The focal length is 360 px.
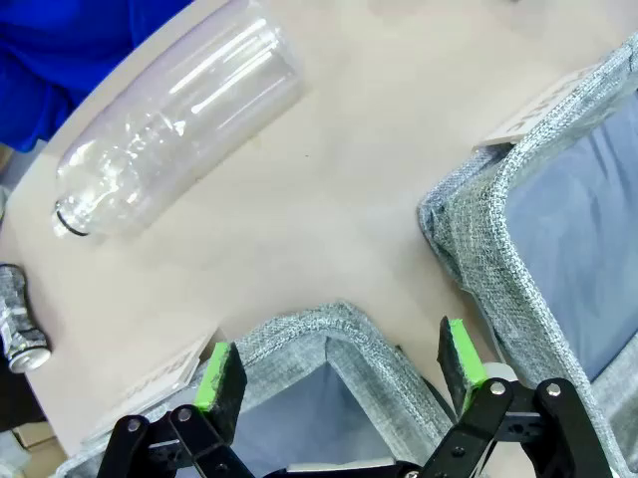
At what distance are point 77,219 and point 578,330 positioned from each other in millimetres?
385

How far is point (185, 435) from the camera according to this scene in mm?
84

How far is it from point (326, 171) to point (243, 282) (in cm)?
10.2

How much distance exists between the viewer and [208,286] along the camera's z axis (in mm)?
268

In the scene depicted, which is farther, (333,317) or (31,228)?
(31,228)

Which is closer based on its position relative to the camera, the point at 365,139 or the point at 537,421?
the point at 537,421

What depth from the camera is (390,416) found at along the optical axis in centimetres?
23.0

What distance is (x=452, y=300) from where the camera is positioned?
23.7cm

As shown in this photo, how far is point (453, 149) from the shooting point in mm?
245

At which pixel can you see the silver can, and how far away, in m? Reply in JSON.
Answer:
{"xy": [20, 323], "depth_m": 0.269}

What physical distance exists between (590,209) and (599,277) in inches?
2.04

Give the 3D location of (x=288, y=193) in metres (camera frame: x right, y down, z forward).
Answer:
(-0.023, -0.038, 0.263)

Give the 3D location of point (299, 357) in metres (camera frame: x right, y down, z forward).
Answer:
(-0.014, 0.078, 0.243)

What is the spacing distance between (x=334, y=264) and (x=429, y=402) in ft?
0.389

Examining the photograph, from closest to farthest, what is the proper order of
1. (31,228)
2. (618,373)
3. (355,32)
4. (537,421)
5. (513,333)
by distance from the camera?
(537,421) < (513,333) < (618,373) < (355,32) < (31,228)

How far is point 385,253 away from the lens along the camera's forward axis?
0.247 m

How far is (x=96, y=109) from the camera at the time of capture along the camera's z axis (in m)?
0.309

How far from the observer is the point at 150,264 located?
0.279m
